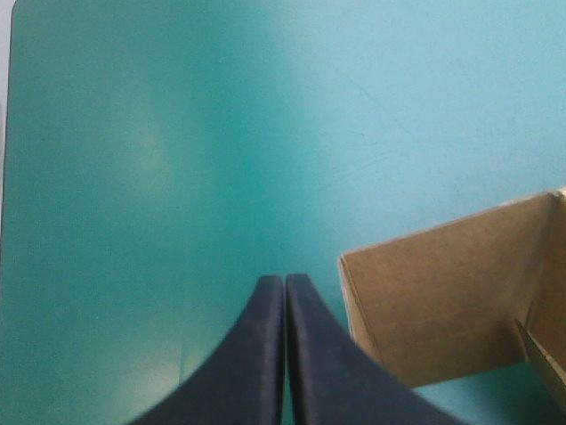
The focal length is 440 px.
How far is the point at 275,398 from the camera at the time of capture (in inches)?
2.96

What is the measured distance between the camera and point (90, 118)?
49.6cm

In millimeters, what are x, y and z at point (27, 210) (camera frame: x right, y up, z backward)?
(-276, 2, -477)

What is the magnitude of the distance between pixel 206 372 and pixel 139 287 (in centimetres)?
38.2

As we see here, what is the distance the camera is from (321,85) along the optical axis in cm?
46.3

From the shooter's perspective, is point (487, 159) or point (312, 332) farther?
point (487, 159)

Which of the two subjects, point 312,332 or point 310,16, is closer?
point 312,332

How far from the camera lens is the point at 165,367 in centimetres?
40.8

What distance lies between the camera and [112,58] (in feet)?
1.689

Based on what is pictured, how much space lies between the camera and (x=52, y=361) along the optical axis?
1.401 ft

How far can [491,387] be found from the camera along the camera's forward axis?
1.177 ft

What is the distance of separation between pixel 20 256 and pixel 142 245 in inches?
5.30

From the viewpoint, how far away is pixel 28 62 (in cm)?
53.3

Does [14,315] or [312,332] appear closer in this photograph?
[312,332]

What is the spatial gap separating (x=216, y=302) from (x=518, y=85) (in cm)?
35.4

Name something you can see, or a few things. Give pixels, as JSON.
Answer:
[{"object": "box", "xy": [444, 312]}]

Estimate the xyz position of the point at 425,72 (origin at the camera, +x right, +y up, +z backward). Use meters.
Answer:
(0.145, 0.142, -0.445)

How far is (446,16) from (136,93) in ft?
1.139
